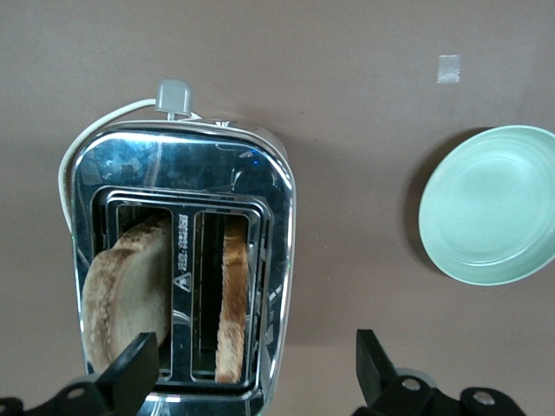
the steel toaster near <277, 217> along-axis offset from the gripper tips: 7 cm
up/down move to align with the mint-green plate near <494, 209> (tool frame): 4 cm up
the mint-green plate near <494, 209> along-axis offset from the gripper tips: 25 cm
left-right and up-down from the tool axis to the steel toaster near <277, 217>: 1 cm right, 5 cm up
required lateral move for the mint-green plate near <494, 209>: right
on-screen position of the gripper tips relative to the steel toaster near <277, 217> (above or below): below
